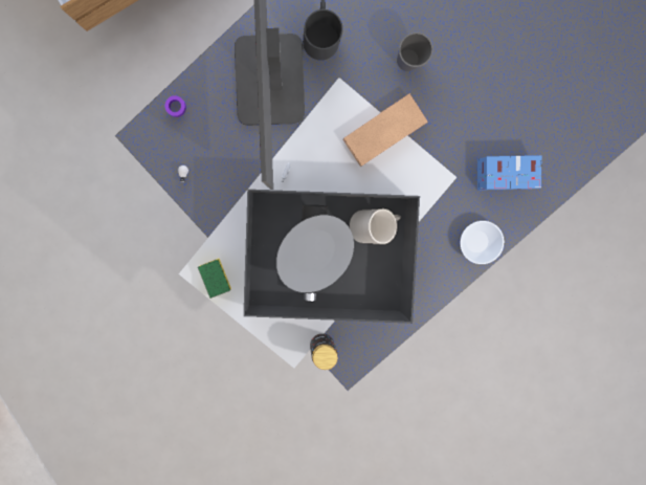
If I'm looking through this camera, how far away is the sponge @ (x=214, y=278)? Roughly is fine.
4 ft
For my depth test, please say which of the box @ (x=384, y=130) and the spot at (x=48, y=6) is the farther object.
the spot at (x=48, y=6)
What's the 3D distance the plate @ (x=315, y=254) to the box @ (x=384, y=130)? Roughly is fine.
1 ft
Tell me if the spot at (x=265, y=222) is nearer to the camera than 7 ft. True or false?
true
Say the depth of the plate @ (x=315, y=254). Roughly is fine.
4 ft
How far off is the spot at (x=558, y=175) from the spot at (x=180, y=173)? Roughly is fine.
3 ft
From the camera, how far is the mug @ (x=378, y=225)? Roughly is fine.
4 ft
